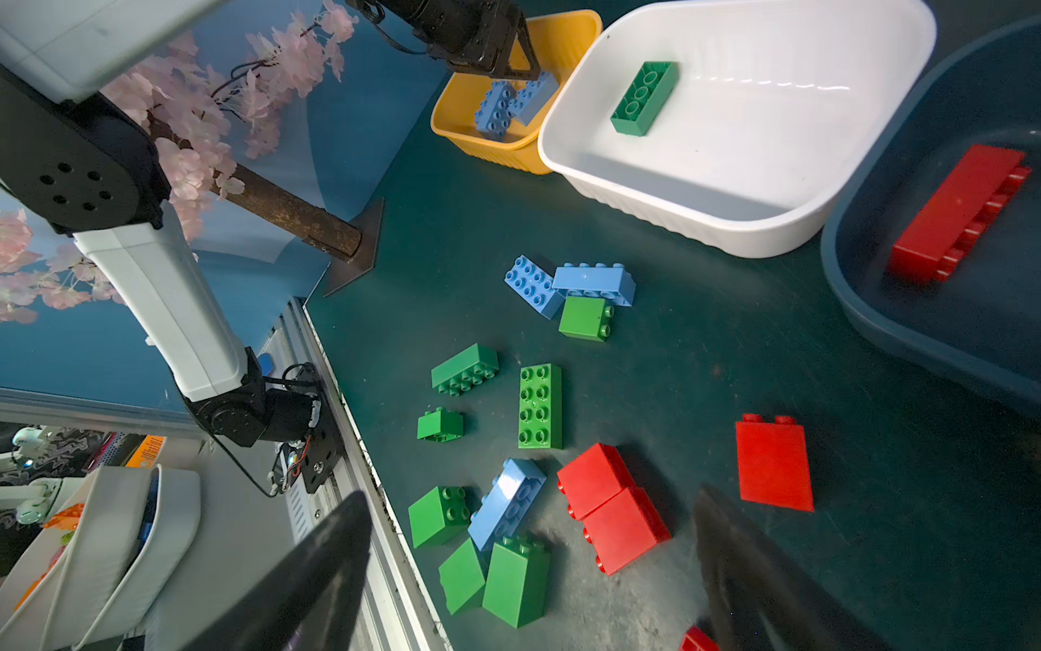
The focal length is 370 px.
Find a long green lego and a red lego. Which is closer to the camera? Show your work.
Long green lego: at (471, 367), depth ≈ 35.3 cm
Red lego: at (771, 446), depth ≈ 19.6 cm
Comparison: 19.6 < 35.3
Closer to the camera: red lego
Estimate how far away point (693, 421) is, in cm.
25.0
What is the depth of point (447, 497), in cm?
31.5
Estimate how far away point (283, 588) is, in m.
0.07
